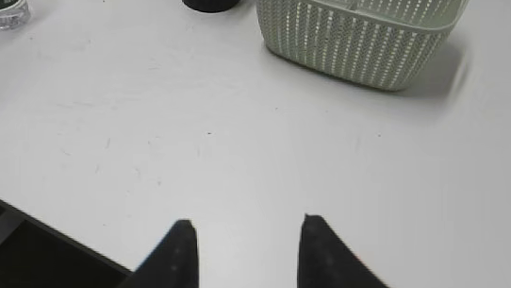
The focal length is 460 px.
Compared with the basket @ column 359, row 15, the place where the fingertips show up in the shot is lower.
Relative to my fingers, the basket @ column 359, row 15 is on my right.
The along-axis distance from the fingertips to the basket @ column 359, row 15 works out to 32.6cm.
